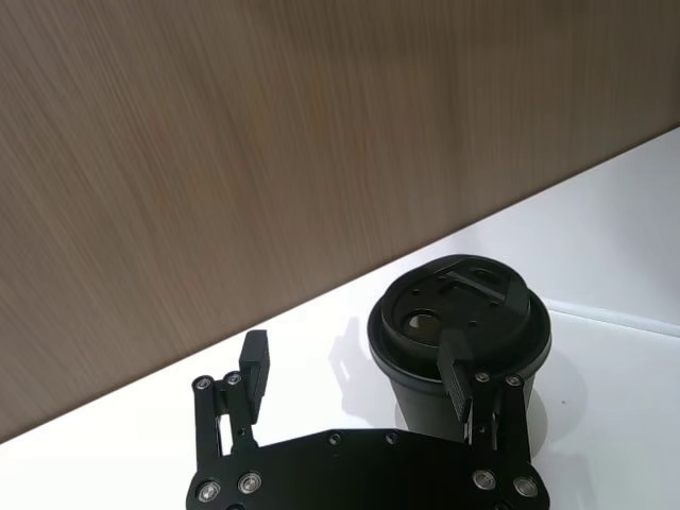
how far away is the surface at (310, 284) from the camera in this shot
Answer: 420 millimeters
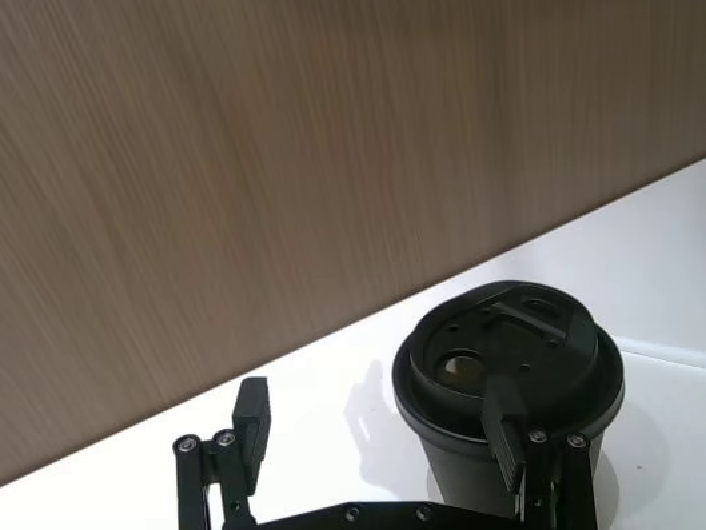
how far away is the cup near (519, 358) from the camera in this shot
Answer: 189 millimeters
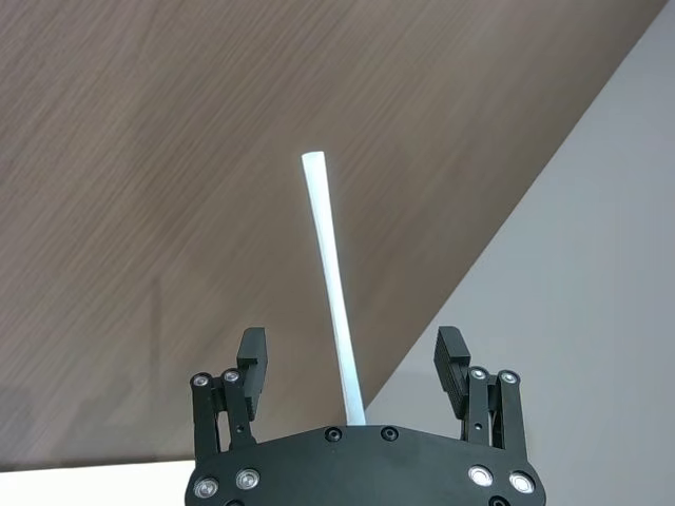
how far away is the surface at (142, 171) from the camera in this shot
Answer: 264 millimeters
